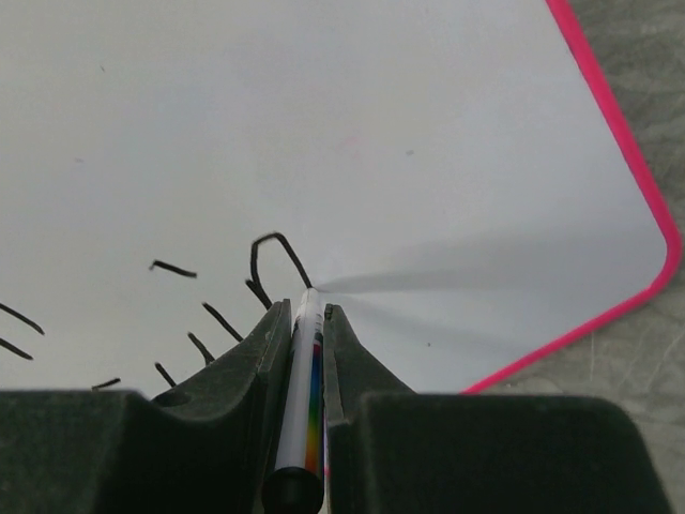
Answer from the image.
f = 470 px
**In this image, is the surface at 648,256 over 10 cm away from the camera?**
Yes

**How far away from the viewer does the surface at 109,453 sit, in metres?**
Roughly 0.032 m

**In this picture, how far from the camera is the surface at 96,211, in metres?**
Roughly 0.182 m

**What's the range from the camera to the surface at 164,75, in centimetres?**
Roughly 15.8 cm

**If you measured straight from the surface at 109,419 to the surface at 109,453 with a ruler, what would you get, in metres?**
Roughly 0.002 m

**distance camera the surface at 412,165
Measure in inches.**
Roughly 6.9 in

